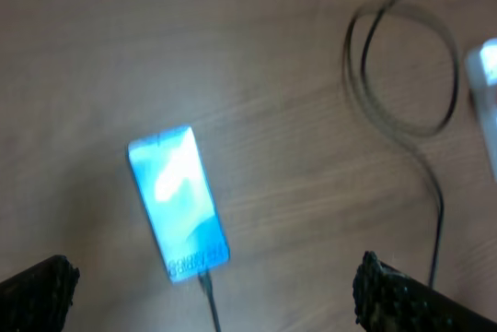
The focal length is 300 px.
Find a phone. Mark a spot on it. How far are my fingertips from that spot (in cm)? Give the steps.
Where the fingertips would meet: at (215, 272), depth ≈ 9.5 cm
Phone: at (164, 155), depth ≈ 33.2 cm
Forward = object depth - fingertip depth = 33.2 - 9.5 = 23.7 cm
Right of the fingertips ≈ -5.9 cm
Down from the fingertips ≈ -4.6 cm
Total distance = √(forward² + right² + down²) = √(23.7² + (-5.9)² + (-4.6)²) = 24.9 cm
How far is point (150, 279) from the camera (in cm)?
33.0
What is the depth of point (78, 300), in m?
0.312
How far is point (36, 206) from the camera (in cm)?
30.6
